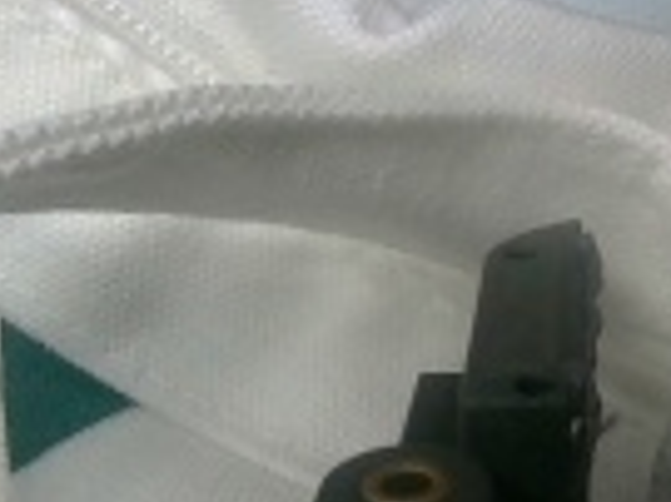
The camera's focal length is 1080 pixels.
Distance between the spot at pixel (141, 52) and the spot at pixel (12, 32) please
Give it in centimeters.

Looks like 1.2 cm.

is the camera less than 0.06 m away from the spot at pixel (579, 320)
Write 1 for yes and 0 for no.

0

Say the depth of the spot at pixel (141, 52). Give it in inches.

That's 3.9 in.

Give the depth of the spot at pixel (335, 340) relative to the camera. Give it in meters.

It's 0.098 m away.

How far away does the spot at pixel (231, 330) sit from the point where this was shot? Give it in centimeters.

The spot at pixel (231, 330) sits about 9.7 cm away.

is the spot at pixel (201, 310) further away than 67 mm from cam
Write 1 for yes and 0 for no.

1

